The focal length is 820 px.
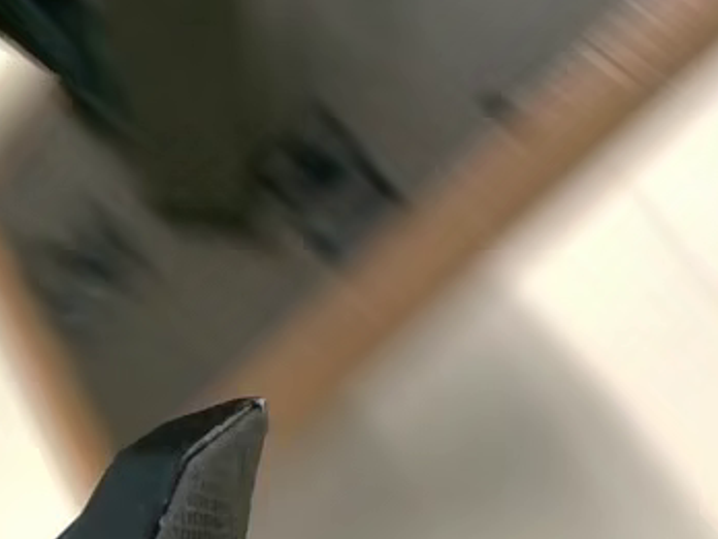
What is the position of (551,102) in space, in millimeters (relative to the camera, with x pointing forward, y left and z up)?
(160, -38, 32)

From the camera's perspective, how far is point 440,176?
0.542 ft

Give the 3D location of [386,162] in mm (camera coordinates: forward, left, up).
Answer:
(172, -6, 22)

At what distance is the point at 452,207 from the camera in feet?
0.53

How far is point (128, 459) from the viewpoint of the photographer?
0.254 feet

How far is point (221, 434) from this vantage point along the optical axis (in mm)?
87

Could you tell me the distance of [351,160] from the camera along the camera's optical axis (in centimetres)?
17.6

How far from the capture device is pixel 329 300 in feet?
0.55

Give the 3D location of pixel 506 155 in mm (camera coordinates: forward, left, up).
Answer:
(160, -29, 22)

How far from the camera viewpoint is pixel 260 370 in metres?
0.17

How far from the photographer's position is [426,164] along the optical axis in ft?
0.55

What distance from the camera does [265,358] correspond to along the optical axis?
17.1cm
